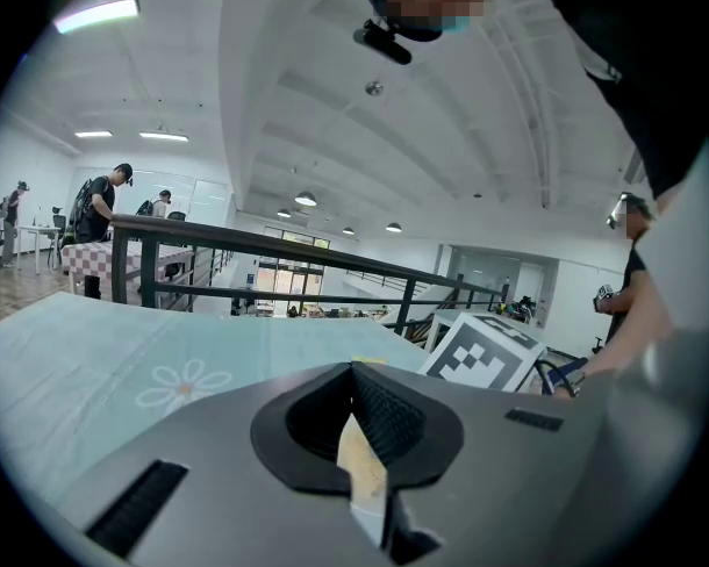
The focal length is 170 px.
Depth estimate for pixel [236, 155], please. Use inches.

71.1

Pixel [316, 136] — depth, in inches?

116.4

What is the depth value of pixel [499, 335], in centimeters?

9.9

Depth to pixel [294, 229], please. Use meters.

5.964

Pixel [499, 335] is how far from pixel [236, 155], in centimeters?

303.5

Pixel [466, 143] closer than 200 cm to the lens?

no

